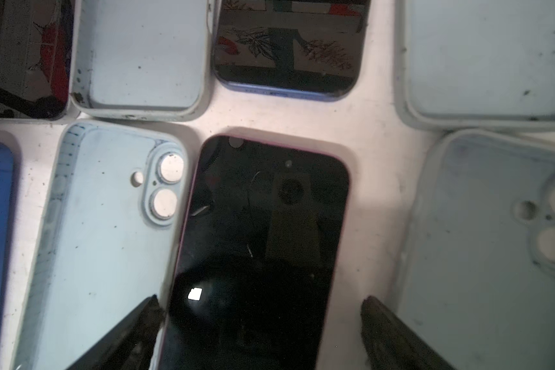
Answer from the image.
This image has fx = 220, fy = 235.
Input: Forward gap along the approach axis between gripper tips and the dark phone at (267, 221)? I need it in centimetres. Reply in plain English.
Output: The remaining forward travel before the fingers are even with the dark phone at (267, 221) is 2.0 cm.
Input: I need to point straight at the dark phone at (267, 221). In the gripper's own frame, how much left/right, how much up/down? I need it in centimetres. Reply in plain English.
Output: Aligning the claw with the dark phone at (267, 221) in the gripper frame takes 0.4 cm right and 2.8 cm up.
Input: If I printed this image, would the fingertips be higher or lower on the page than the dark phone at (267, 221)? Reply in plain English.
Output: In the image, the fingertips appear lower than the dark phone at (267, 221).
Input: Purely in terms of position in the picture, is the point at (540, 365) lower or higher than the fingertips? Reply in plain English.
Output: The point at (540, 365) is lower in the picture.
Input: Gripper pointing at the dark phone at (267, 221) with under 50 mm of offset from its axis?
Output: Yes.
